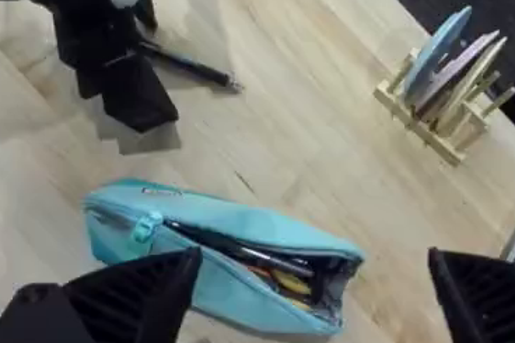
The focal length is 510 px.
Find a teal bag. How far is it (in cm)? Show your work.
Position in the image: (280, 268)
Edge pixels: (85, 213), (340, 296)
Apparent span = sqrt((340 - 85)^2 + (296 - 213)^2) = 268 px
Physical span ≈ 22.3 cm
Depth = focal length * physical span / apparent span = 510 * 22.3 / 268 = 42.4 cm
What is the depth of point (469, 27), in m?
1.966
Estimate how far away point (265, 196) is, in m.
0.506
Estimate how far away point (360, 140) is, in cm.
56.0
